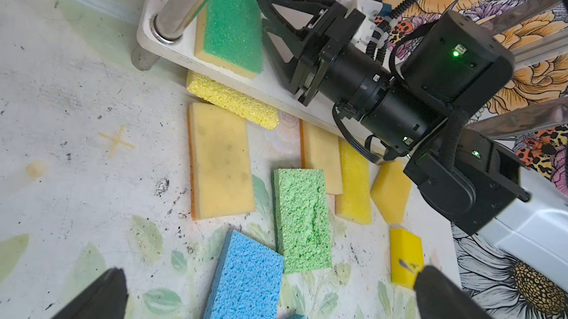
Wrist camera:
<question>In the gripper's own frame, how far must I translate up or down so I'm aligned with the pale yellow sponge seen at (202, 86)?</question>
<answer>down: 29 mm</answer>
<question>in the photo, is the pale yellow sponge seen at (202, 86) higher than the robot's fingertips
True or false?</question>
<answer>true</answer>
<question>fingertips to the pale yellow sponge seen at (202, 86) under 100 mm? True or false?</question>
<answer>false</answer>
